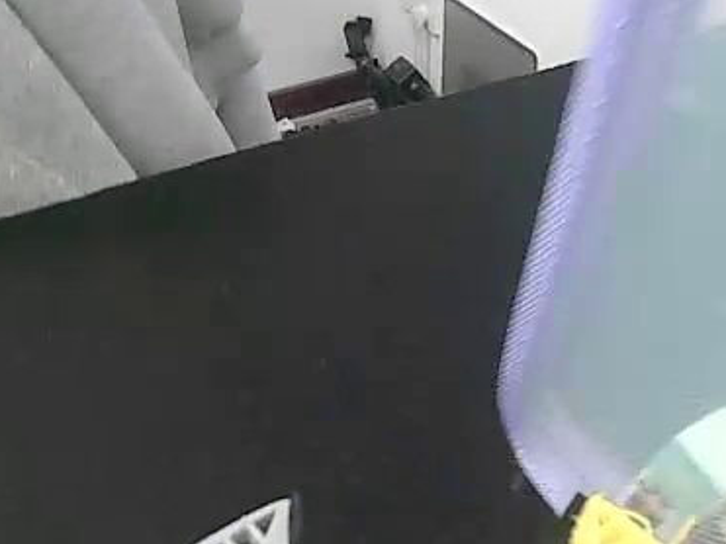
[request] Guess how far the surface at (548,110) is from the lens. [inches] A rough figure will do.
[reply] 20 in
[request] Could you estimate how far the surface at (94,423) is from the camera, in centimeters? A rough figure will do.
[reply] 38 cm
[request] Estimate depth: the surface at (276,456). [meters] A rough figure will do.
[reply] 0.36 m
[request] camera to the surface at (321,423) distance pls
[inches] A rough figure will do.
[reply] 14 in
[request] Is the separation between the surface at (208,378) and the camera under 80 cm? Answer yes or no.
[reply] yes
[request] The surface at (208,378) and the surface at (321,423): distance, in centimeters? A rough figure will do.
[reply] 6 cm
